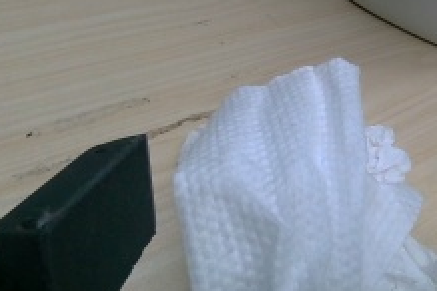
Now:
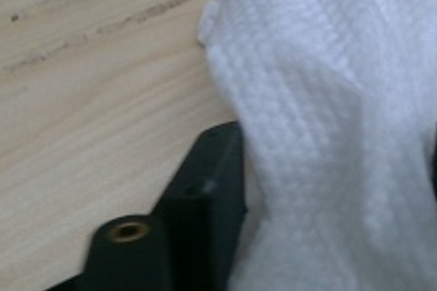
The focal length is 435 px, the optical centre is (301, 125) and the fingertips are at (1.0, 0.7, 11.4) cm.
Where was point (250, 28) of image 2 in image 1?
[209, 164]
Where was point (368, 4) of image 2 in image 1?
[300, 157]
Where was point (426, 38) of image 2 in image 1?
[354, 183]
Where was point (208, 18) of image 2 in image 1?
[188, 145]
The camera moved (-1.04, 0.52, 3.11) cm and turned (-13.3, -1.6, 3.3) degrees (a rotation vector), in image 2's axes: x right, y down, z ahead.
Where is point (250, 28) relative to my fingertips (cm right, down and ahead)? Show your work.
Match in image 1: (209, 164)
Lens distortion: small
Without the rotation = (209, 164) rotated by (13.3, 1.6, -3.3) degrees = (221, 68)
Shift in y = 68 - 28 = 40 px
Pixels from centre = 68 - 125 = -57 px
Depth = (focal length · move down - pixels from centre · move ahead) / shift = (435 · 0.52 - (-57) · 3.11) / 40 = (226.2 - (-177.27)) / 40 = 403.47 / 40 = 10.1 cm
Right of the camera = (x - centre x) · depth / focal length = (250 - 301) · 10.1 / 435 = -1.2 cm
Down from the camera = (y - centre y) · depth / focal length = (28 - 125) · 10.1 / 435 = -2.3 cm
Offset = (right, down, depth) - fingertips = (-1.2, -2.3, 10.1) - (1.0, 0.7, 11.4) = (-2.2, -3.0, -1.3) cm
Between the fingers? no
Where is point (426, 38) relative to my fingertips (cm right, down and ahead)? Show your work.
Match in image 1: (354, 183)
Lens distortion: small
Without the rotation = (354, 183) rotated by (13.3, 1.6, -3.3) degrees = (367, 78)
Shift in x = 367 - 426 = -59 px
Pixels from centre = 367 - 301 = 66 px
Depth = (focal length · move right - pixels from centre · move ahead) / shift = (435 · (-1.04) - 66 · 3.11) / (-59) = (-452.4 - 205.26) / (-59) = -657.66 / (-59) = 11.1 cm
Right of the camera = (x - centre x) · depth / focal length = (426 - 301) · 11.1 / 435 = 3.2 cm
Down from the camera = (y - centre y) · depth / focal length = (38 - 125) · 11.1 / 435 = -2.2 cm
Offset = (right, down, depth) - fingertips = (3.2, -2.2, 11.1) - (1.0, 0.7, 11.4) = (2.2, -2.9, -0.3) cm
Between the fingers? no
